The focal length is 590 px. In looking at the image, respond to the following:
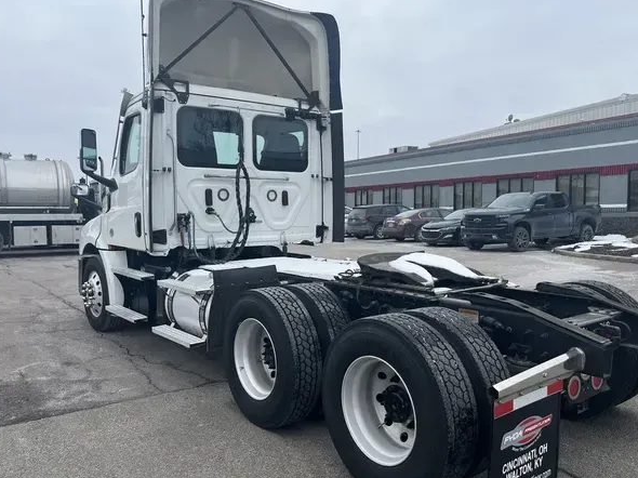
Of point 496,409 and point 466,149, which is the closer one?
point 496,409

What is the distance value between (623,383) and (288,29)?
487cm

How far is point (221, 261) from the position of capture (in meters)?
6.13

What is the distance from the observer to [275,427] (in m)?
4.04

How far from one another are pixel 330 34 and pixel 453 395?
499 centimetres

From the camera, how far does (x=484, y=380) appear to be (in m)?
2.85

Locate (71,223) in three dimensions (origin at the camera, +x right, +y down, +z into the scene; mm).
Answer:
(-7972, -508, 19403)

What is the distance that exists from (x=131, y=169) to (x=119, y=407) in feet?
9.14

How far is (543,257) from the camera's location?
1577 centimetres

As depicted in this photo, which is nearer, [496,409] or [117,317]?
[496,409]

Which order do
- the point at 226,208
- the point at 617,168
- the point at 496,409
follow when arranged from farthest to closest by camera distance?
the point at 617,168, the point at 226,208, the point at 496,409

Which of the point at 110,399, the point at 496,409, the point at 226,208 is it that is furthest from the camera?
the point at 226,208

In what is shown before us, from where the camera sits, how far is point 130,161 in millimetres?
6521

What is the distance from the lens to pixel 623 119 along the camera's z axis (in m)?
23.3

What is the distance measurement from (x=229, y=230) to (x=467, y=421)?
4.01 meters

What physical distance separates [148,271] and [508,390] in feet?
15.5

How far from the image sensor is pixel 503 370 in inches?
116

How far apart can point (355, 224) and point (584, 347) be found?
22.2 meters

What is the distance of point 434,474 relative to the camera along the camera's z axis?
2.77 m

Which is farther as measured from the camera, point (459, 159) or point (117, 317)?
point (459, 159)

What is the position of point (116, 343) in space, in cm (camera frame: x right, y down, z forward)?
(-228, 117, 676)

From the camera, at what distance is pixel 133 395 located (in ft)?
16.2

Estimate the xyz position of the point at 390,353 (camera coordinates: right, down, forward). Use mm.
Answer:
(369, 584, 3033)
